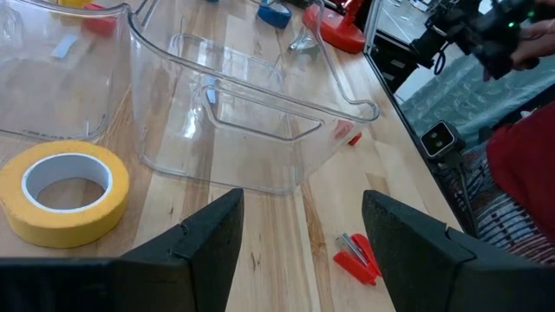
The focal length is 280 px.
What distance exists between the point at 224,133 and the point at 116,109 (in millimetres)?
131

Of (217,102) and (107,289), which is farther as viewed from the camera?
(217,102)

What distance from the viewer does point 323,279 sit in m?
0.227

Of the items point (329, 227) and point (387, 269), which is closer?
point (387, 269)

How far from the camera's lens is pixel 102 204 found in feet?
0.553

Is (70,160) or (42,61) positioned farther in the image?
(42,61)

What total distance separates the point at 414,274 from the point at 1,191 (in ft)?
0.669

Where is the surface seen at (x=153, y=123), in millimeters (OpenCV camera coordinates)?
(-88, -25, 196)

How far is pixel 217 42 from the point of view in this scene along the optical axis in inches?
16.90

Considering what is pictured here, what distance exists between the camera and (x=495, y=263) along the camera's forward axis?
5.7cm

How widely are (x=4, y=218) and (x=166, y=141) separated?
0.333 feet

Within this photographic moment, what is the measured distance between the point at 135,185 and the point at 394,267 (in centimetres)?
19.5

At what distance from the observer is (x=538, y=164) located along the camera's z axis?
36.2cm

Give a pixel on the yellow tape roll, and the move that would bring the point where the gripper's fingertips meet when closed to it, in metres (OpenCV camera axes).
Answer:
[63, 188], offset (-0.155, 0.001, 0.077)

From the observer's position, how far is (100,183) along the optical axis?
0.645 ft

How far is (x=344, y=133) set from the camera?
199 mm

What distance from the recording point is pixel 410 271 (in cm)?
7.5

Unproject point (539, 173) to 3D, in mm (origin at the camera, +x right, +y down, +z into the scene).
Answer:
(336, 20, 359)
